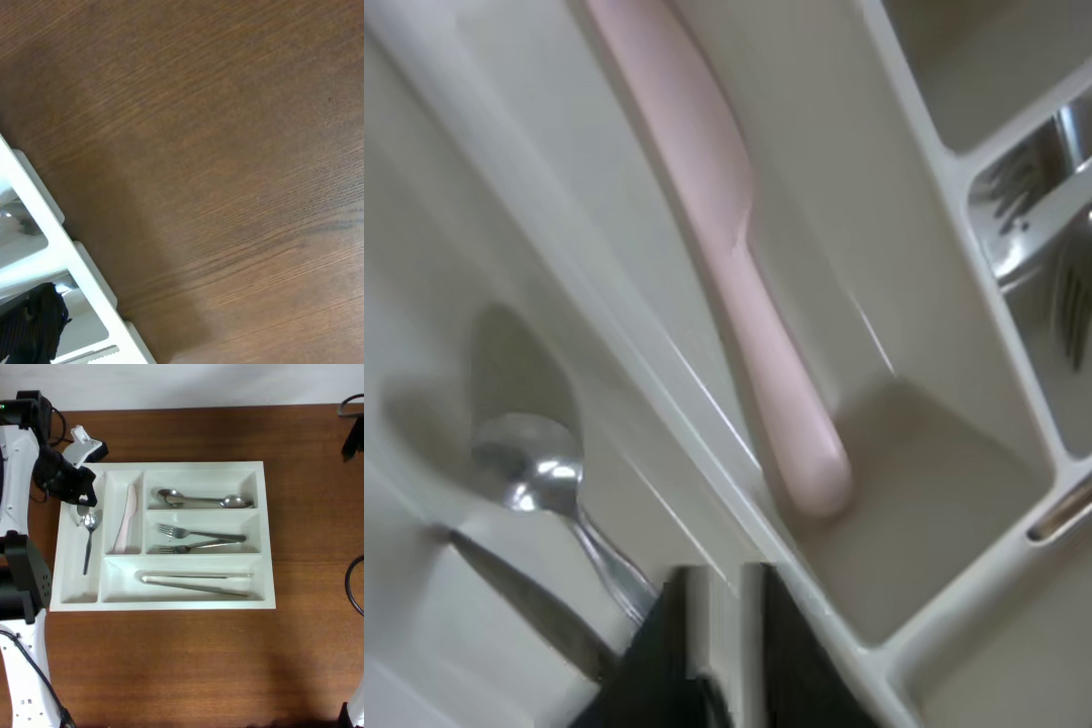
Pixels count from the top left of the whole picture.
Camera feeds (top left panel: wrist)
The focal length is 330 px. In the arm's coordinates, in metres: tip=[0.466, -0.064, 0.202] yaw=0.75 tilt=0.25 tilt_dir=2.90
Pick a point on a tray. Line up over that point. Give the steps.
Tray: at (9, 161)
Where the gripper would land: (250, 169)
Gap right in the picture: about -0.211 m
Gap up in the picture: about 0.008 m
Picture right, in the arm's axes = (cos(yaw), sin(yaw)) = (cos(0.75), sin(0.75)) = (0.732, 0.682)
Picture up, in the arm's axes = (-sin(yaw), cos(yaw)) = (-0.682, 0.732)
Move = gap right * picture right + gap up * picture up = -0.211 * (0.732, 0.682) + 0.008 * (-0.682, 0.732) = (-0.160, -0.138) m
Target = tip + move = (0.466, -0.064) + (-0.160, -0.138) = (0.306, -0.202) m
Length of the move = sqrt((-0.160)^2 + (-0.138)^2) = 0.211 m
Already lined up (within 0.02 m)? 0.211 >= 0.02, so no
